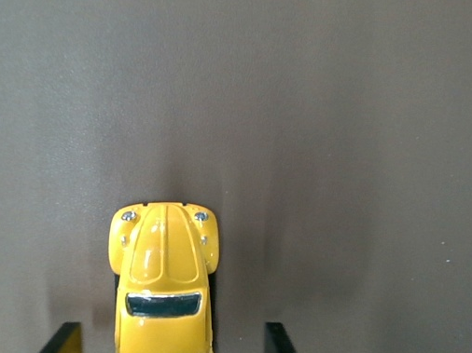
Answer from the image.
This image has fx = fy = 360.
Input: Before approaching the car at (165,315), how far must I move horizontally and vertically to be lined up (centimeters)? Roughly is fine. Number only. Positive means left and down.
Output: [0, -2]
